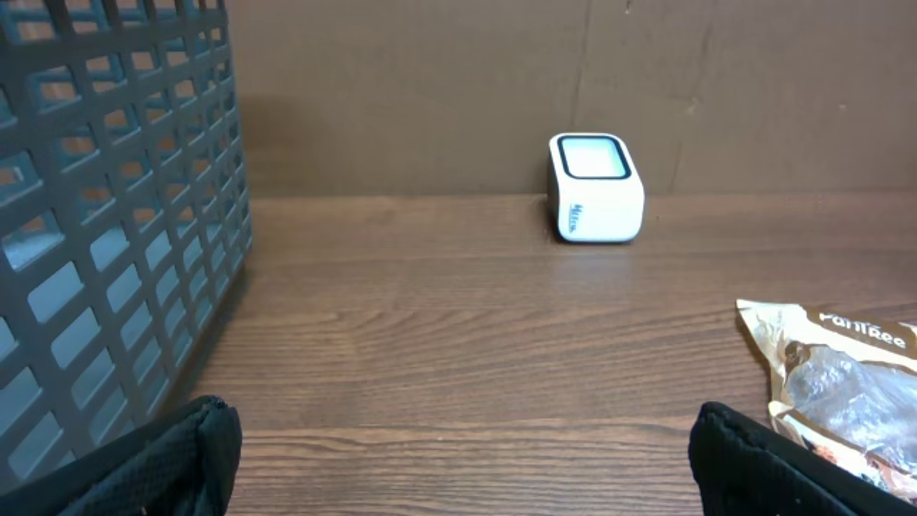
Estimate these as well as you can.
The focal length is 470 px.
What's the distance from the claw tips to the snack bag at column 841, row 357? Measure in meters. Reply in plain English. Estimated at 0.313 metres.
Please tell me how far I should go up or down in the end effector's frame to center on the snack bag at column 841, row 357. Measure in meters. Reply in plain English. Move 0.112 metres down.
